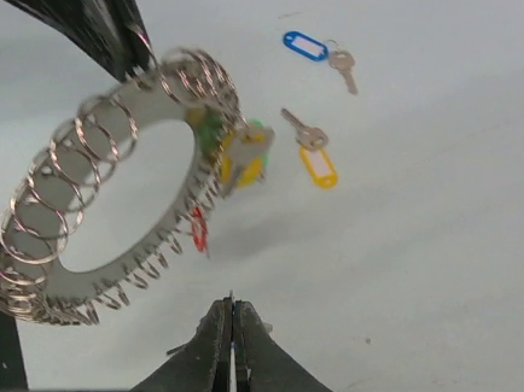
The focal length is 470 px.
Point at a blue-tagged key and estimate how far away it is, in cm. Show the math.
Location: (300, 42)
Endpoints: (285, 35), (327, 56)
Apparent span = sqrt((327 - 285)**2 + (56 - 35)**2) = 47 px
Actual span ~ 4.7 cm
Distance from the camera = focal length * actual span / apparent span = 470 * 4.7 / 47 = 47.0 cm
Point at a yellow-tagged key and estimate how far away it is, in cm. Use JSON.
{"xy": [321, 169], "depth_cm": 41.2}
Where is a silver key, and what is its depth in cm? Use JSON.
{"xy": [310, 138], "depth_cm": 42.3}
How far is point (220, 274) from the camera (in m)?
0.37
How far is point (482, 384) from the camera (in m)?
0.35
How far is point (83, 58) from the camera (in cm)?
44.1
